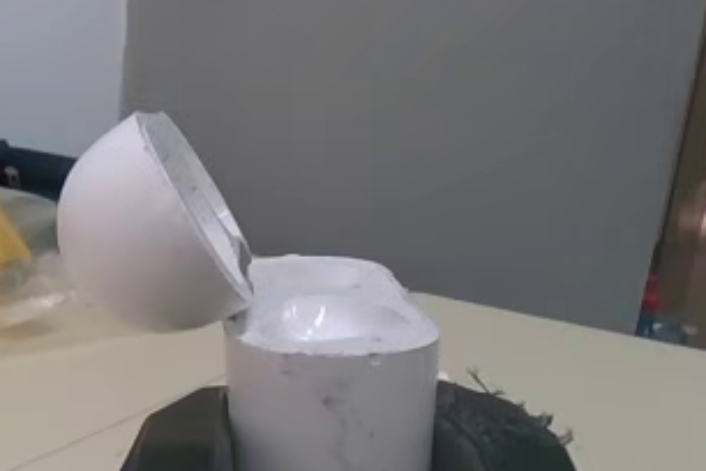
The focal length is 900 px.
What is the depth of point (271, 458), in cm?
8.3
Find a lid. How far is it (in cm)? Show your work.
Location: (151, 243)
Opposite edges: (97, 144), (195, 327)
Size in the image = √((195 - 97)² + (327 - 144)²) = 208 px
True size ≈ 2.0 cm
Distance from the camera = focal length · true size / size in the image = 900 · 2.0 / 208 = 8.7 cm
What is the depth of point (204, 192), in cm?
8.7
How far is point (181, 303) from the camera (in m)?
0.09
